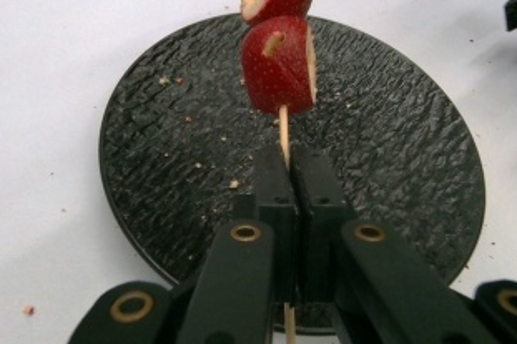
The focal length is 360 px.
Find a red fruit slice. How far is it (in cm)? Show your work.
Pixel: (276, 44)
Endpoints: (278, 17), (278, 110)
Apparent size = 110 − 17 = 93 px
Physical size ≈ 2.6 cm
Distance = focal length × physical size / apparent size = 360 × 2.6 / 93 = 10.1 cm
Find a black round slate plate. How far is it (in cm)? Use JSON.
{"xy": [183, 132], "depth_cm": 20.2}
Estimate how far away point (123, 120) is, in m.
0.192
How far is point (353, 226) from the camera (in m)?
0.073
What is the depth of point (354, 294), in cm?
6.9
